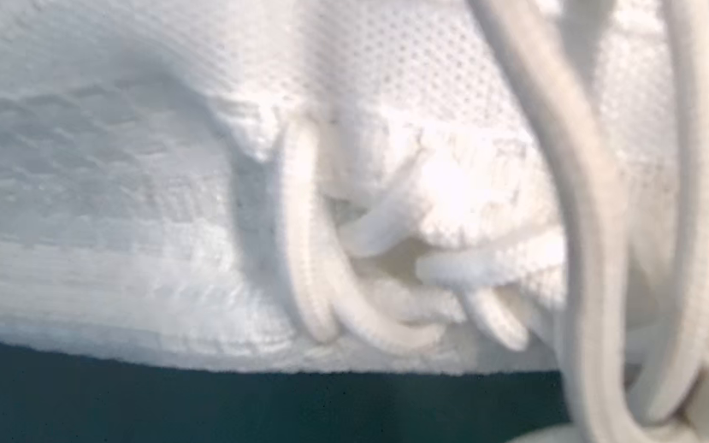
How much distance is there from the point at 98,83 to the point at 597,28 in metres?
0.07

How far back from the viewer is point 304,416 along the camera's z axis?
151 millimetres

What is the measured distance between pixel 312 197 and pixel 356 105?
0.01 m

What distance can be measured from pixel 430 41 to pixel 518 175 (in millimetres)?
19

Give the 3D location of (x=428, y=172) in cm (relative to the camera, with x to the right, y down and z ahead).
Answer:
(1.0, -0.6, 7.3)

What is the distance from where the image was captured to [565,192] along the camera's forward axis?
0.06 m

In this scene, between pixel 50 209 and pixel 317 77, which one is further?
pixel 50 209

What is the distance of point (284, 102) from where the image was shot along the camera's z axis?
0.254 ft

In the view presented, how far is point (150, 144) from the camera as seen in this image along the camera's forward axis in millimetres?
88

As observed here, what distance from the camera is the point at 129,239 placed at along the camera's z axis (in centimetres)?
9.7

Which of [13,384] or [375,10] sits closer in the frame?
[375,10]

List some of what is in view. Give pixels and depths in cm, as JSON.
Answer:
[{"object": "shoe", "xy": [202, 97], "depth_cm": 8.0}]

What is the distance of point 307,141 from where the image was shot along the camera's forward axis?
0.08 m

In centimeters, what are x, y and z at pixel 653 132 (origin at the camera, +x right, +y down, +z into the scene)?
(3.6, -1.0, 6.3)

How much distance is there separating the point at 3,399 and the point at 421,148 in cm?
14.0

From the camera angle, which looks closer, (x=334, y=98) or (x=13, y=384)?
(x=334, y=98)

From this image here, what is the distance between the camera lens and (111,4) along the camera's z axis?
0.258 ft

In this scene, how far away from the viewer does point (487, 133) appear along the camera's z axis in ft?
0.23
